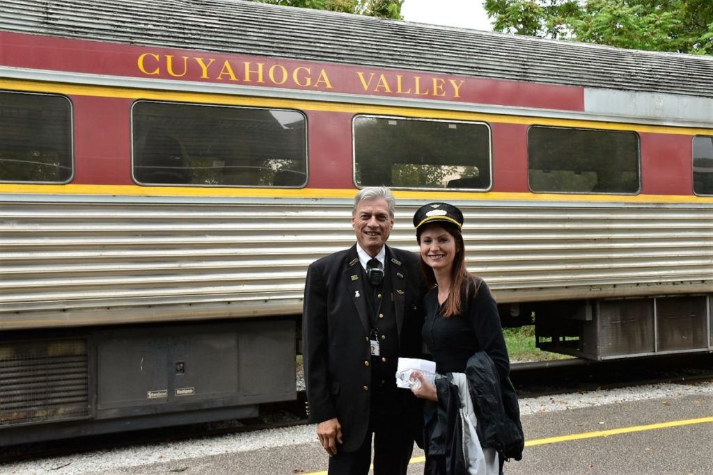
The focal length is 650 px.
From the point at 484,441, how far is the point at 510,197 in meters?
4.11

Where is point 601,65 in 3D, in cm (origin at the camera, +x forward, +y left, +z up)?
(704, -264, 185)

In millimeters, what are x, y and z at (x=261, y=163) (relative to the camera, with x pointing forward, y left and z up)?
(5434, 790, 614)

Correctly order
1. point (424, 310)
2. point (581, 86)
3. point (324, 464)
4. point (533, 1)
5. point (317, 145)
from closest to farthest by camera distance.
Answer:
point (424, 310), point (324, 464), point (317, 145), point (581, 86), point (533, 1)

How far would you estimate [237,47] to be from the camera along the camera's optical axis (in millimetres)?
5430

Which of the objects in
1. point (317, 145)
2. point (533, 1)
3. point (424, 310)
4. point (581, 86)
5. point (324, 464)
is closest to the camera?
point (424, 310)

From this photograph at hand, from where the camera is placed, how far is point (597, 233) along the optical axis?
21.8 feet

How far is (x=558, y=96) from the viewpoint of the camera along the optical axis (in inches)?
257

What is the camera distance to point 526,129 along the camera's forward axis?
639 centimetres

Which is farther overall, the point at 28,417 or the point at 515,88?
the point at 515,88

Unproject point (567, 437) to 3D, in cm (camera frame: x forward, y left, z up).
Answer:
(516, -166, -158)

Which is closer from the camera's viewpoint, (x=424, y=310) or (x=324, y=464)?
(x=424, y=310)

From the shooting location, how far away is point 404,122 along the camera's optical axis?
5.91 m

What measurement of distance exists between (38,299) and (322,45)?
10.3 feet

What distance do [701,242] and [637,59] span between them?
7.17 feet

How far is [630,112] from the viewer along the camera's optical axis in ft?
22.4

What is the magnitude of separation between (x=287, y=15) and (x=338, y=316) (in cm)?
413

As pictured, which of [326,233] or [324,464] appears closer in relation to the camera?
[324,464]

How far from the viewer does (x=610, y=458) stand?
4625mm

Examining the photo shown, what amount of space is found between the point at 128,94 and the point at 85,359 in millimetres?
2046

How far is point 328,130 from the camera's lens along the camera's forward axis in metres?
5.62

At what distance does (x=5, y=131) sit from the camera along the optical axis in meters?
4.70

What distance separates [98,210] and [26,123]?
80cm
